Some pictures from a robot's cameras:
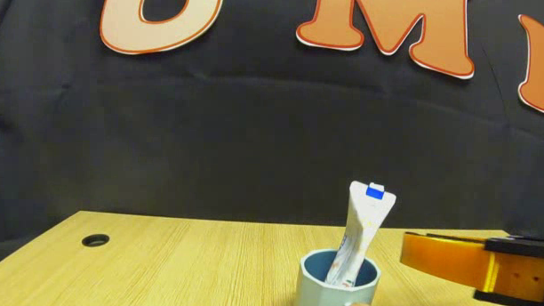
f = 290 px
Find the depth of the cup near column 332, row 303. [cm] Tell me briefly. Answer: Somewhere near 20.6 cm.
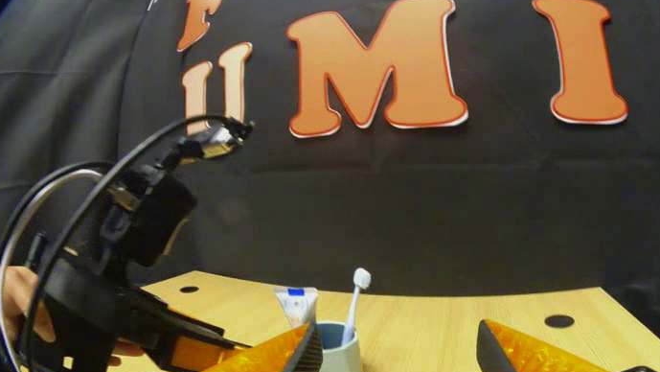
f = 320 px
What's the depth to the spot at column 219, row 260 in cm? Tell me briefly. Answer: Estimated at 79.0 cm.
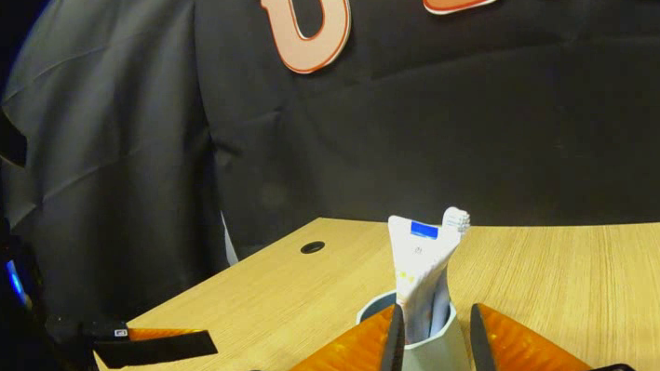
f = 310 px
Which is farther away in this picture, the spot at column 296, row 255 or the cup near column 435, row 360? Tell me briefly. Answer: the spot at column 296, row 255
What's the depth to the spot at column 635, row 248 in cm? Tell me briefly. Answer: About 19.2 cm from the camera.
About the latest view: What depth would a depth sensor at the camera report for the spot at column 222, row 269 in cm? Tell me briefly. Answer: I'd say 87.4 cm.
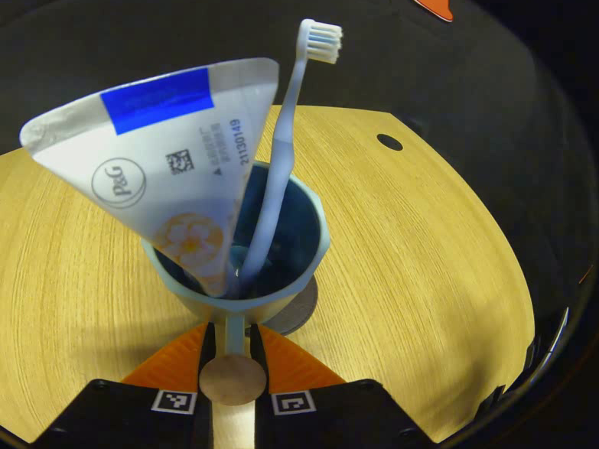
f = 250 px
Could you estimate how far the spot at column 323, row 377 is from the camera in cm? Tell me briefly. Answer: Roughly 7.5 cm.
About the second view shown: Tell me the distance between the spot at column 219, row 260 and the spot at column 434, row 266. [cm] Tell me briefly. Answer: It's about 57.0 cm.
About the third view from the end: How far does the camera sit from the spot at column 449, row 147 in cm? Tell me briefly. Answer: I'd estimate 49.2 cm.
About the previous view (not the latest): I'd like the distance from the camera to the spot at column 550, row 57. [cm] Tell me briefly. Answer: It's roughly 24.7 cm from the lens.
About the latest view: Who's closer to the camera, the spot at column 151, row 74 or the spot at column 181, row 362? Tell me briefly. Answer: the spot at column 181, row 362
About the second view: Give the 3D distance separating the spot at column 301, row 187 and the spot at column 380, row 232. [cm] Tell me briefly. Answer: Around 19.4 cm.
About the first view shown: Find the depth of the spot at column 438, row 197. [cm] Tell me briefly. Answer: About 58.6 cm.
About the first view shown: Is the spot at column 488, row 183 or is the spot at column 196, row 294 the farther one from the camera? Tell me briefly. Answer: It would be the spot at column 488, row 183.
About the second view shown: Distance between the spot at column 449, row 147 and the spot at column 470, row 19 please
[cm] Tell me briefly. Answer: They're about 28.1 cm apart.
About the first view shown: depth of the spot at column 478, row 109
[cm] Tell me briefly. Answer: That's 52.4 cm.
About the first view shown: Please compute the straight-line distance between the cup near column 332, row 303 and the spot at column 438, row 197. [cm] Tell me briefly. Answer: Around 51.3 cm.
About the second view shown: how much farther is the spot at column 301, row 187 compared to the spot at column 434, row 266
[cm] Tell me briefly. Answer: Something like 11.7 cm.
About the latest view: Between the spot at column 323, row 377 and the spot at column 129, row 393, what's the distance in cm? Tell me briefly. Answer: ~6.8 cm
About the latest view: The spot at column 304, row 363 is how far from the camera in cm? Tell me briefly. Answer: It's 8.6 cm away.
